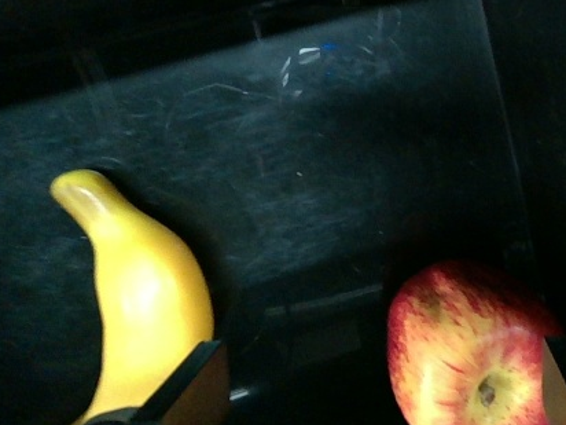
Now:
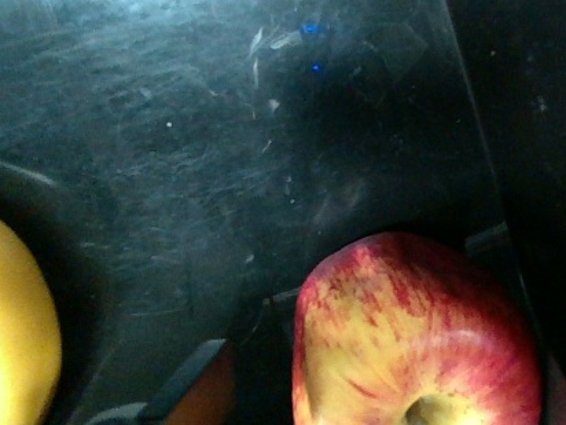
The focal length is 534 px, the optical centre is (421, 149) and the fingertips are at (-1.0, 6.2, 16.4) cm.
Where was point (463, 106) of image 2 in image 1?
[503, 149]
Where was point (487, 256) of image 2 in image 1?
[516, 270]
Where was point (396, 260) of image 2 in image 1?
[464, 280]
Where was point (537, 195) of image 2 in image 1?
[562, 230]
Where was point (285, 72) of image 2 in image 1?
[384, 141]
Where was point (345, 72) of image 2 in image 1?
[426, 141]
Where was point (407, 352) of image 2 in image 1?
[482, 342]
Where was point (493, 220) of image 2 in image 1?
[522, 237]
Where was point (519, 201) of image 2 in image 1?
[546, 232]
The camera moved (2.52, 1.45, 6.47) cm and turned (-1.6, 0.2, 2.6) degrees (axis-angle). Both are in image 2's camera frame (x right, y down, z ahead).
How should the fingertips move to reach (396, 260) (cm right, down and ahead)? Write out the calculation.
Same point in image 1: (464, 280)
Lens distortion: small
Corrected for the turn = (464, 280) rotated by (1.6, -0.2, -2.6) degrees = (467, 262)
Disparity in x = 467 - 396 = 71 px
Pixels from centre = 467 - 421 = 46 px
Depth = (focal length * move right - pixels from centre * move ahead) / disparity = (534 * 2.52 - 46 * 6.47) / 71 = (1345.68 - 297.62) / 71 = 1048.06 / 71 = 14.8 cm
Right of the camera = (x - centre x) * depth / focal length = (396 - 421) * 14.8 / 534 = -0.7 cm
Down from the camera = (y - centre y) * depth / focal length = (260 - 149) * 14.8 / 534 = 3.1 cm
From the fingertips = (right, down, depth) - fingertips = (-0.7, 3.1, 14.8) - (-1.0, 6.2, 16.4) = (0.3, -3.1, -1.6) cm
Would closing now pinch that exact spot? no
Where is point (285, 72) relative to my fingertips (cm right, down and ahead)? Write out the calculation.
Same point in image 1: (384, 141)
Lens distortion: small
Corrected for the turn = (384, 141) rotated by (1.6, -0.2, -2.6) degrees = (381, 128)
Disparity in x = 381 - 285 = 96 px
Pixels from centre = 381 - 421 = -40 px
Depth = (focal length * move right - pixels from centre * move ahead) / disparity = (534 * 2.52 - (-40) * 6.47) / 96 = (1345.68 - (-258.8)) / 96 = 1604.48 / 96 = 16.7 cm
Right of the camera = (x - centre x) * depth / focal length = (285 - 421) * 16.7 / 534 = -4.3 cm
Down from the camera = (y - centre y) * depth / focal length = (72 - 149) * 16.7 / 534 = -2.4 cm
From the fingertips = (right, down, depth) - fingertips = (-4.3, -2.4, 16.7) - (-1.0, 6.2, 16.4) = (-3.3, -8.6, 0.3) cm
Would closing now pinch that exact spot? no
